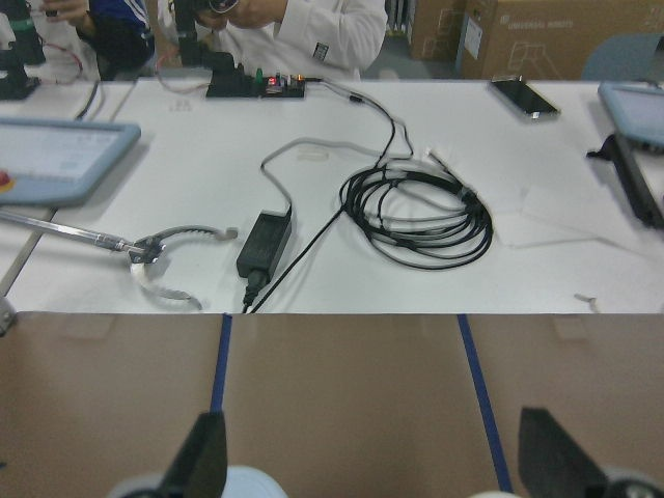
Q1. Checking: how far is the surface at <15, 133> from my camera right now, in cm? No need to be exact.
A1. About 81 cm from the camera.

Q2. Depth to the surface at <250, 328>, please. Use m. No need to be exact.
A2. Close to 0.48 m.

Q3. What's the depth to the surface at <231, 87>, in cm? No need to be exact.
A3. The depth is 97 cm.

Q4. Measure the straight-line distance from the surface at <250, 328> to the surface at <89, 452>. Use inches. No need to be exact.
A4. The distance is about 7 in.

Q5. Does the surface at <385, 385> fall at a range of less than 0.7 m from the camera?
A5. Yes.

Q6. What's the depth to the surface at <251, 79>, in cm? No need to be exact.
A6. It's roughly 98 cm from the lens.

